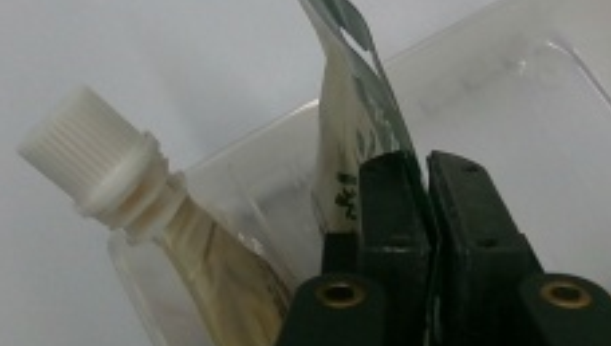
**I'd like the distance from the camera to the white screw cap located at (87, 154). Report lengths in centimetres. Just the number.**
10.3

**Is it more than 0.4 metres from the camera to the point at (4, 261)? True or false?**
false

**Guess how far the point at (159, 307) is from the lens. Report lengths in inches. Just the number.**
10.2

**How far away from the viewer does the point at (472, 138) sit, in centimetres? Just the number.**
27.4

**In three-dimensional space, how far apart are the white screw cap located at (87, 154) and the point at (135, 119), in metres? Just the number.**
0.188

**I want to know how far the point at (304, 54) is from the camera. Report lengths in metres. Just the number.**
0.291

